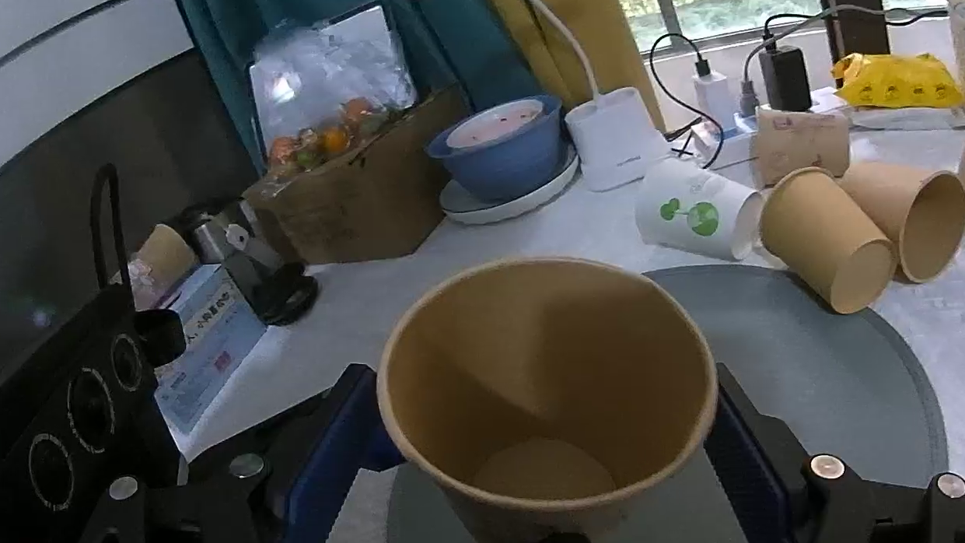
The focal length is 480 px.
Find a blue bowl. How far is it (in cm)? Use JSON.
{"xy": [509, 148], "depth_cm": 49.7}
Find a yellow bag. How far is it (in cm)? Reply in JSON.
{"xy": [885, 82], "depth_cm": 36.3}
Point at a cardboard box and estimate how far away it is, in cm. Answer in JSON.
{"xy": [371, 204], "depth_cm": 51.0}
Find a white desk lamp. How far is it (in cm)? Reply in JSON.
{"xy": [617, 141], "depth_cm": 52.8}
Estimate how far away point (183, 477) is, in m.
0.115
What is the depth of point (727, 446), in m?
0.092
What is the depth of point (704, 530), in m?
0.183
